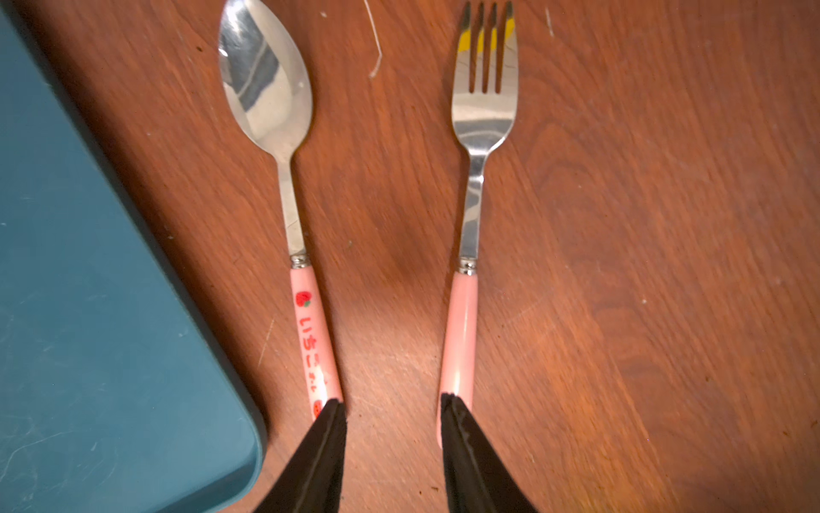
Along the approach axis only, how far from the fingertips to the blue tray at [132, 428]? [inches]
1.2 inches
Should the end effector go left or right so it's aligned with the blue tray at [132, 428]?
left
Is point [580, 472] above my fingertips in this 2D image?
no
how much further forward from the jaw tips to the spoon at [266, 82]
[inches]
2.5 inches
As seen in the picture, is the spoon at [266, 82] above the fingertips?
yes
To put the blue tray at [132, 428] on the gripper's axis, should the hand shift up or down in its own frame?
down
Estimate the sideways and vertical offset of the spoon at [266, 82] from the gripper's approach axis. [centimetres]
left by 5.2 centimetres and up by 9.3 centimetres
